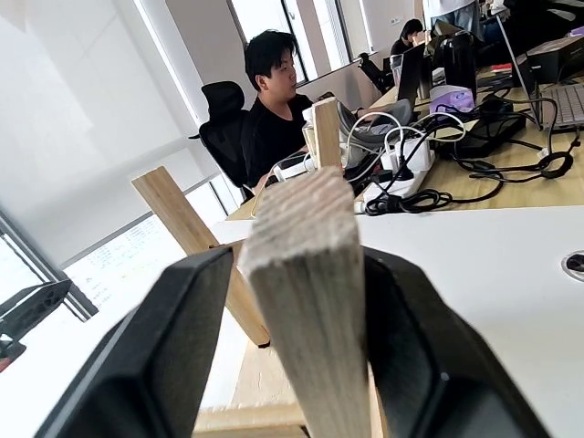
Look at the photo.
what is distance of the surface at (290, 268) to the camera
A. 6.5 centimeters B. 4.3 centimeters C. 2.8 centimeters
A. 6.5 centimeters

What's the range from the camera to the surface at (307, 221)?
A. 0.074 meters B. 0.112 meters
A. 0.074 meters

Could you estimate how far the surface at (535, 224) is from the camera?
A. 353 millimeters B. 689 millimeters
A. 353 millimeters

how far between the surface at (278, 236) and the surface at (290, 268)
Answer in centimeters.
1.0 centimeters

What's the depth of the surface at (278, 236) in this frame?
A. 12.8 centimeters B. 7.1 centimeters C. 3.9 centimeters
B. 7.1 centimeters

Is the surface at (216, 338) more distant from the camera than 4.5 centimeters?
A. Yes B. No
A. Yes

